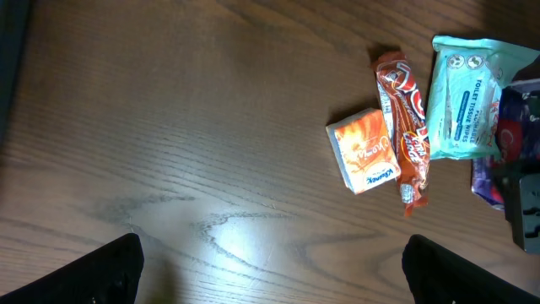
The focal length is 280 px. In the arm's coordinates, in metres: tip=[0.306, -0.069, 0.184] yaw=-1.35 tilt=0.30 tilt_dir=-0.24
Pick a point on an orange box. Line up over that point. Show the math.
Orange box: pixel (360, 140)
Going straight down, the gripper lands at: (246, 149)
Gap right in the image ≈ 0.108 m
Gap up in the image ≈ 0.014 m
Image right, in the arm's axes = (cos(yaw), sin(yaw)) = (cos(-1.35), sin(-1.35)) = (0.219, -0.976)
Image up, in the arm's axes = (-sin(yaw), cos(yaw)) = (0.976, 0.219)
Move = gap right · image right + gap up · image up = 0.108 · (0.219, -0.976) + 0.014 · (0.976, 0.219) = (0.037, -0.102) m
New position = tip + move = (0.306, -0.069) + (0.037, -0.102) = (0.343, -0.171) m
Length of the move = √(0.037² + (-0.102)²) = 0.109 m
Already lined up (within 0.02 m)? 0.109 ≥ 0.02, so no
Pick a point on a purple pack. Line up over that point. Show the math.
Purple pack: pixel (518, 127)
Going straight down, the gripper lands at: (246, 149)
Gap right in the image ≈ 0.246 m
Gap up in the image ≈ 0.029 m
Image right, in the arm's axes = (cos(yaw), sin(yaw)) = (cos(-1.35), sin(-1.35)) = (0.219, -0.976)
Image up, in the arm's axes = (-sin(yaw), cos(yaw)) = (0.976, 0.219)
Move = gap right · image right + gap up · image up = 0.246 · (0.219, -0.976) + 0.029 · (0.976, 0.219) = (0.082, -0.234) m
New position = tip + move = (0.306, -0.069) + (0.082, -0.234) = (0.388, -0.303) m
Length of the move = √(0.082² + (-0.234)²) = 0.248 m
Already lined up (within 0.02 m)? 0.248 ≥ 0.02, so no
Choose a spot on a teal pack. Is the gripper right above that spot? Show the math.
Teal pack: pixel (478, 64)
Going straight down, the gripper lands at: (246, 149)
Gap right in the image ≈ 0.212 m
Gap up in the image ≈ 0.085 m
Image right, in the arm's axes = (cos(yaw), sin(yaw)) = (cos(-1.35), sin(-1.35)) = (0.219, -0.976)
Image up, in the arm's axes = (-sin(yaw), cos(yaw)) = (0.976, 0.219)
Move = gap right · image right + gap up · image up = 0.212 · (0.219, -0.976) + 0.085 · (0.976, 0.219) = (0.129, -0.188) m
New position = tip + move = (0.306, -0.069) + (0.129, -0.188) = (0.435, -0.257) m
Length of the move = √(0.129² + (-0.188)²) = 0.228 m
Lined up (within 0.02 m)? 0.228 ≥ 0.02, so no
